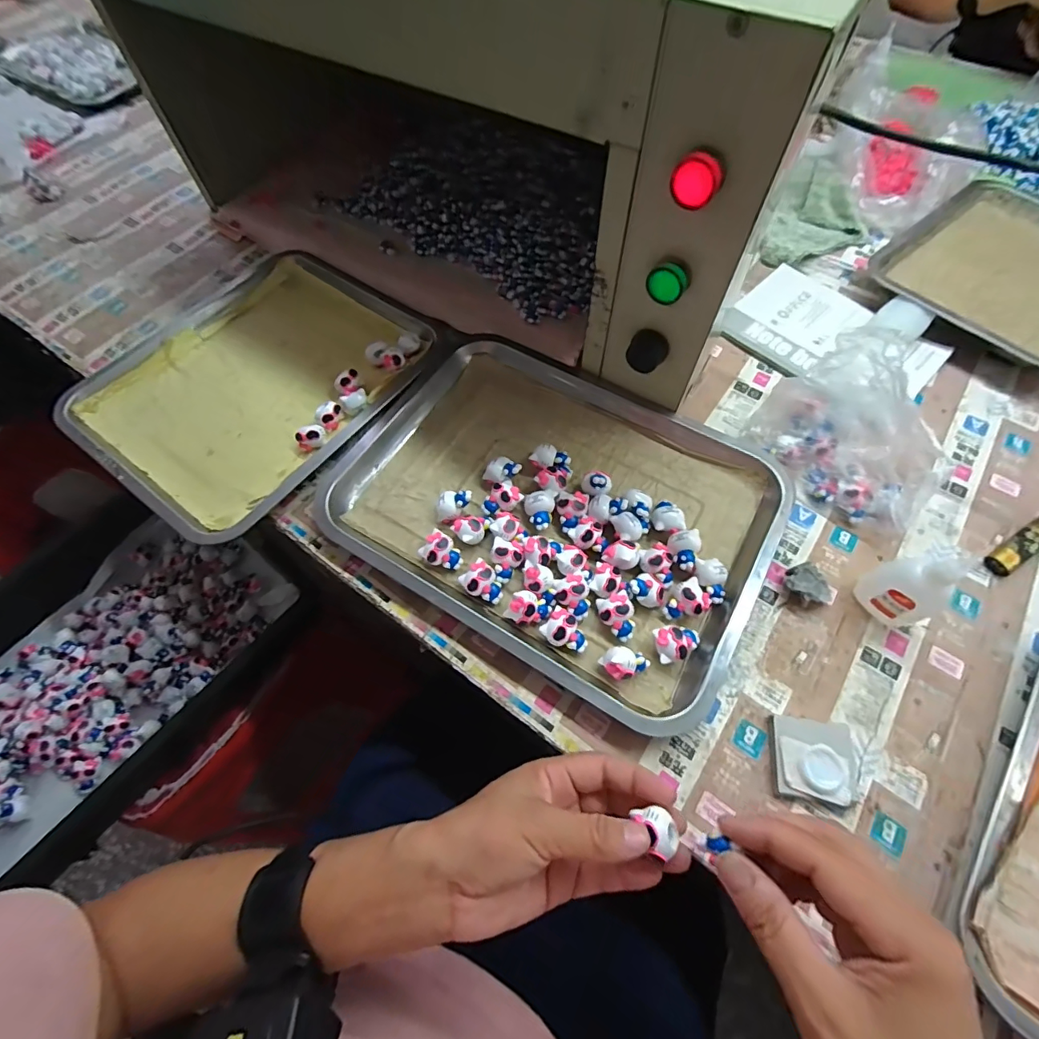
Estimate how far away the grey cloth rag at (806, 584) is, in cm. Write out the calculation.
Edges: (783, 589), (834, 590)
Real span ~ 4.0 cm
Span in pixels = sqrt((834 - 783)**2 + (590 - 589)**2) = 51 px
Focal length ~ 480 px
Depth = focal length * real span / span in pixels = 480 * 4.0 / 51 = 37.6 cm
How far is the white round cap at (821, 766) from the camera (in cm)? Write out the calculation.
Edges: (798, 769), (849, 769)
Real span ~ 3.4 cm
Span in pixels = 849 - 798 = 51 px
Depth = focal length * real span / span in pixels = 480 * 3.4 / 51 = 32.0 cm
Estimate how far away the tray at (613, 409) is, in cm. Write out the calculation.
Edges: (341, 456), (722, 683)
Real span ~ 38.0 cm
Span in pixels = sqrt((722 - 341)**2 + (683 - 456)**2) = 443 px
Depth = focal length * real span / span in pixels = 480 * 38.0 / 443 = 41.2 cm
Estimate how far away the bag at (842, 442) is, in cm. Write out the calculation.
Edges: (779, 382), (918, 513)
Real span ~ 16.0 cm
Span in pixels = sqrt((918 - 779)**2 + (513 - 382)**2) = 191 px
Depth = focal length * real span / span in pixels = 480 * 16.0 / 191 = 40.2 cm
